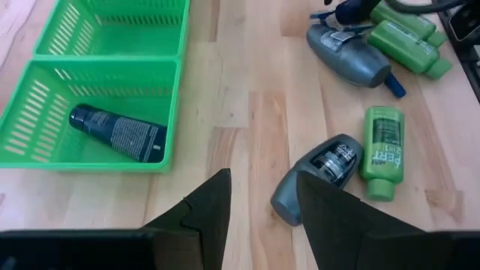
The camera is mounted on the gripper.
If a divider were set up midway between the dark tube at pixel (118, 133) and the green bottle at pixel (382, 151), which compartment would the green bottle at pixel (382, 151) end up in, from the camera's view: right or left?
right
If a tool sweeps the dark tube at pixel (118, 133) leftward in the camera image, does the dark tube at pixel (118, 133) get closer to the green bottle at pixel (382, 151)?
no
